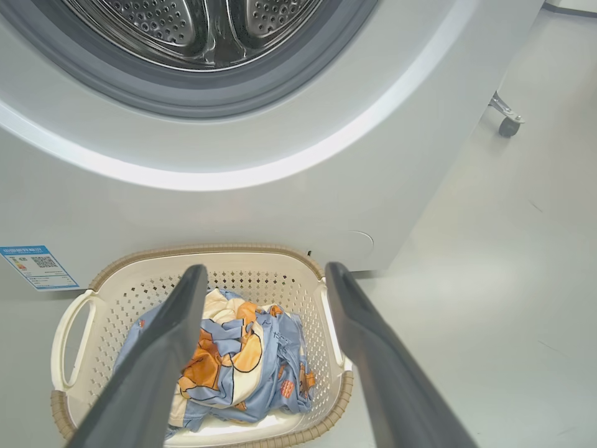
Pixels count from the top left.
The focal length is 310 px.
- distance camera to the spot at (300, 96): 26.2 cm
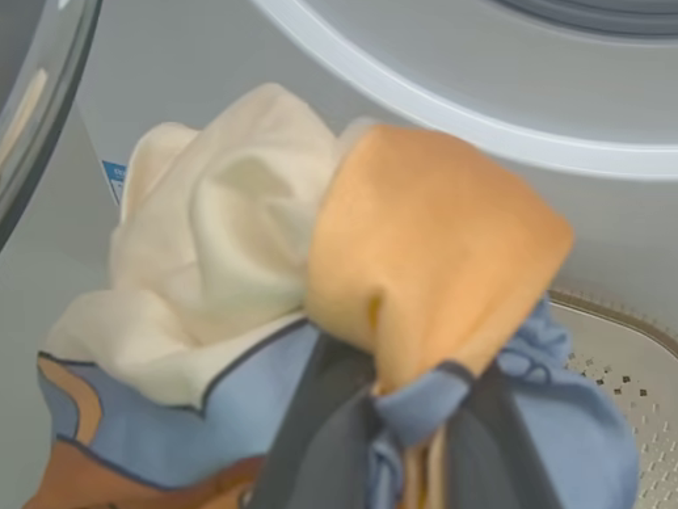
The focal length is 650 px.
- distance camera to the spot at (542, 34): 27.0 cm
